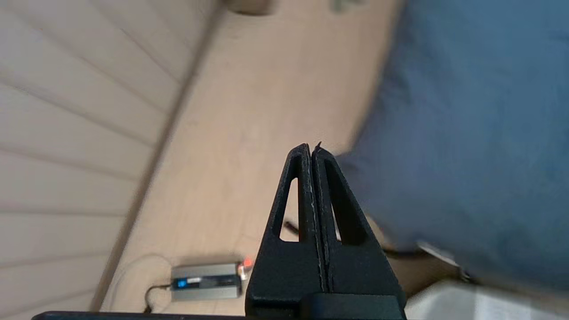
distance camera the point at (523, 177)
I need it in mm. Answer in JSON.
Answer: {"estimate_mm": 305}
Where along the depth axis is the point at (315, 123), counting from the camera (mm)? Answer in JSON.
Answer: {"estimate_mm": 1050}
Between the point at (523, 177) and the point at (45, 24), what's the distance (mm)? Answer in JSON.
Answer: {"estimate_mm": 997}
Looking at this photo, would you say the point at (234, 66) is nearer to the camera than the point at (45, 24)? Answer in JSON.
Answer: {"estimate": false}
